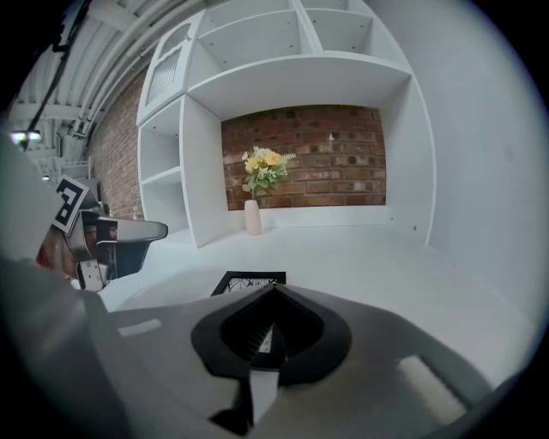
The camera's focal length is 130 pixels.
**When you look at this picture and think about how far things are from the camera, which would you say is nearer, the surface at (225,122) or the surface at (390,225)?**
surface at (390,225)

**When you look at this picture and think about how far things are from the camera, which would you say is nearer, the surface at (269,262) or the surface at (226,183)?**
surface at (269,262)

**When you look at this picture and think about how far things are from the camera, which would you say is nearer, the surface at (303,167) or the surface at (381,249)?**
surface at (381,249)

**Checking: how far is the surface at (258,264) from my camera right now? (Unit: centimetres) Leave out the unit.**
27.3

